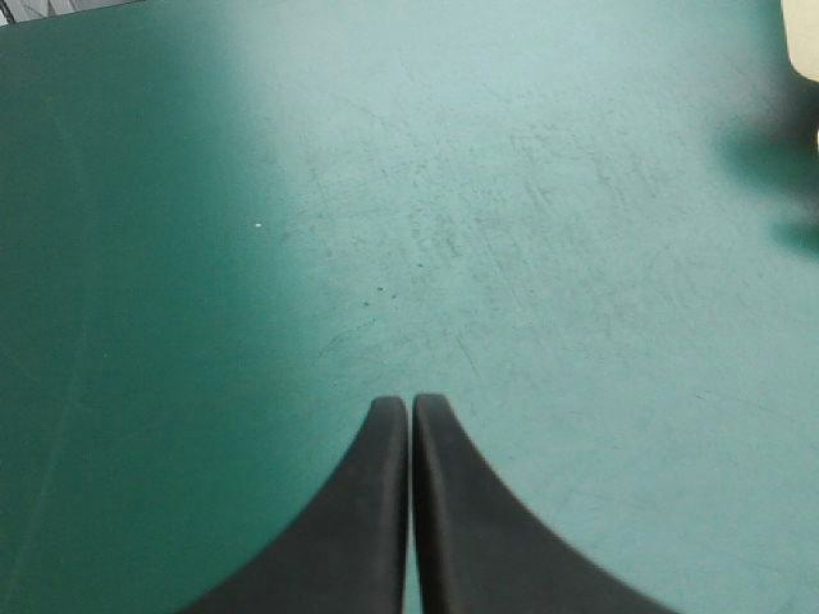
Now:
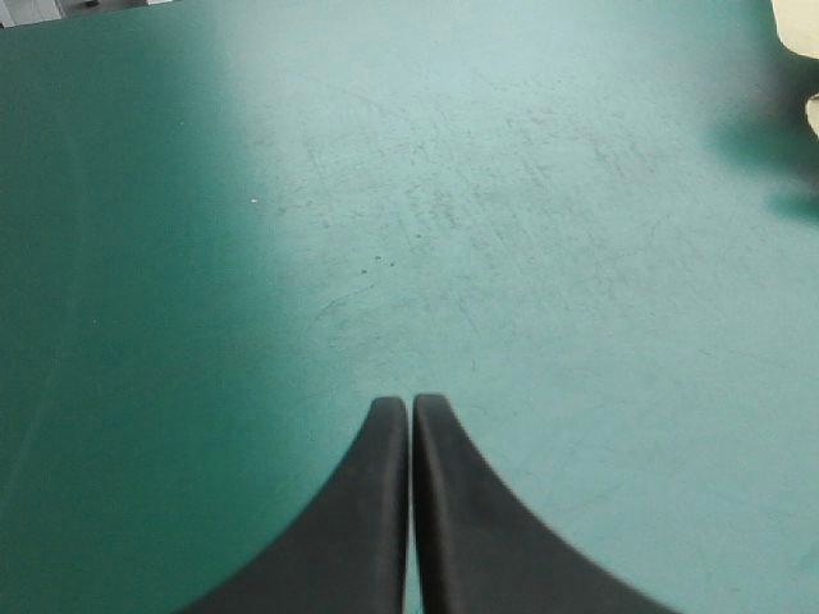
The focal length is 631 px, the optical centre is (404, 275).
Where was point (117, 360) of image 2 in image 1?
[128, 396]
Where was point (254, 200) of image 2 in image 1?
[257, 224]
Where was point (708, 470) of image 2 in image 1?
[694, 520]
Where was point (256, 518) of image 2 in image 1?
hidden
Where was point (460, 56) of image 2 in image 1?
[464, 62]
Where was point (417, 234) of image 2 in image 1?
[419, 263]
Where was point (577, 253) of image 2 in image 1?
[576, 287]
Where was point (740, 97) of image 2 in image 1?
[746, 113]
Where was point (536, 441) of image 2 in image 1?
[531, 488]
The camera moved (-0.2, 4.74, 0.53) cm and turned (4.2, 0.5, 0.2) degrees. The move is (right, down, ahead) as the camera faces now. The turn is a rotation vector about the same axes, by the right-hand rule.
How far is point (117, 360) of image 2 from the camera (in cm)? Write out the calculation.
In image 1: (128, 396)
Lens distortion: small
Without the rotation = (128, 396) rotated by (-4.2, -0.5, -0.2) degrees = (117, 446)
Parallax in y = 446 - 360 = 86 px
Pixels from centre = 446 - 275 = 171 px
Depth = (focal length * move down - pixels from centre * move ahead) / parallax = (631 * 4.74 - 171 * 0.53) / 86 = (2990.94 - 90.63) / 86 = 2900.31 / 86 = 33.7 cm
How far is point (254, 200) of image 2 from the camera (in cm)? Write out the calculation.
In image 1: (257, 224)
Lens distortion: small
Without the rotation = (257, 224) rotated by (-4.2, -0.5, -0.2) degrees = (252, 271)
Parallax in y = 271 - 200 = 71 px
Pixels from centre = 271 - 275 = -4 px
Depth = (focal length * move down - pixels from centre * move ahead) / parallax = (631 * 4.74 - (-4) * 0.53) / 71 = (2990.94 - (-2.12)) / 71 = 2993.06 / 71 = 42.2 cm
